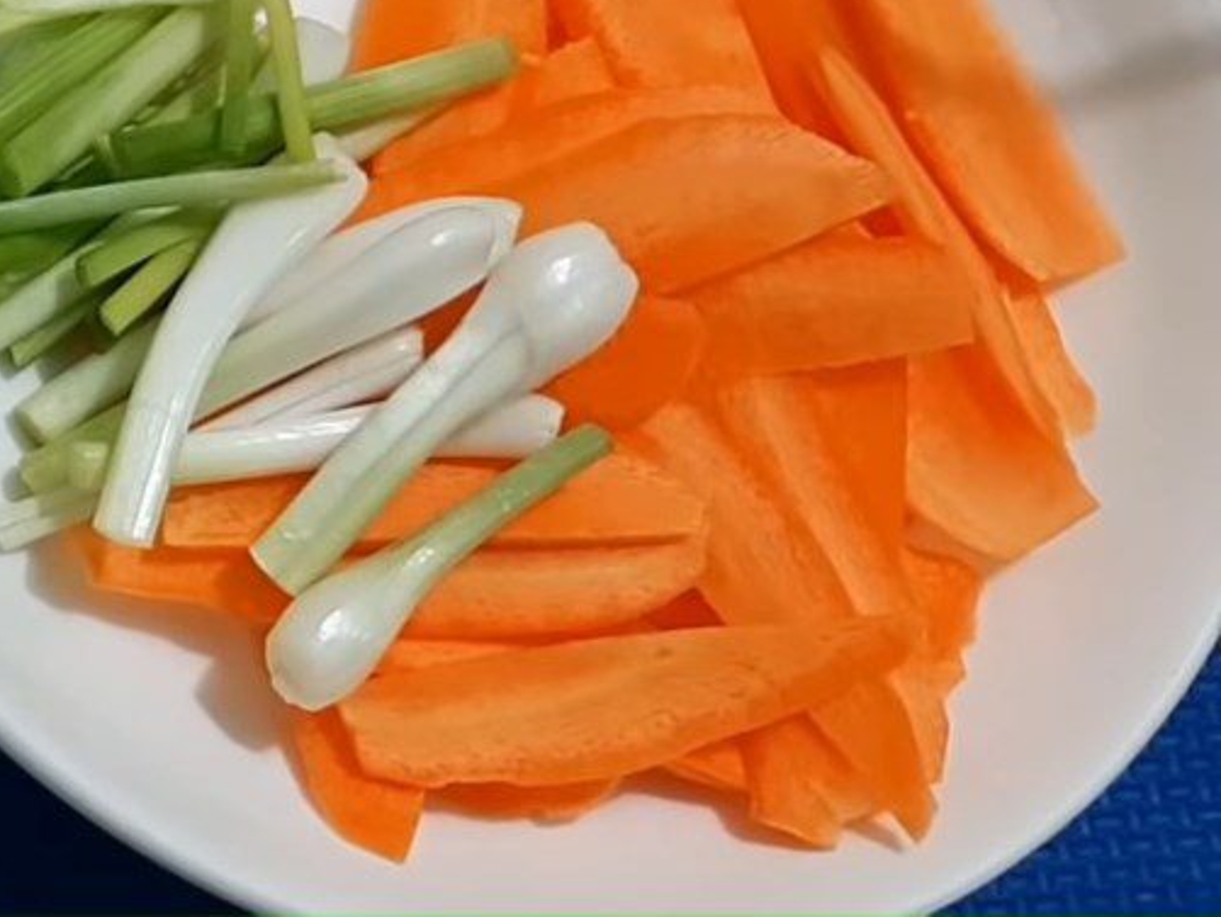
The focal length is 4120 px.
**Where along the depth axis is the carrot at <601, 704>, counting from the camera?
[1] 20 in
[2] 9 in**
1

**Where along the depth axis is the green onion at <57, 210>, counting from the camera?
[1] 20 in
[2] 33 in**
1

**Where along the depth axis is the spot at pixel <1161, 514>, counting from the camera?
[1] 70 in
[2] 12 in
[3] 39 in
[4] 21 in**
4

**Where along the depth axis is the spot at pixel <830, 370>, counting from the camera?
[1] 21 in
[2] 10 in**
1

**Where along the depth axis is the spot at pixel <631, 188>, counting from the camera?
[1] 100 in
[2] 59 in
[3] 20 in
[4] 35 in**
3

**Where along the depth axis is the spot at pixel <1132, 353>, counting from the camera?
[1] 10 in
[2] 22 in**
2

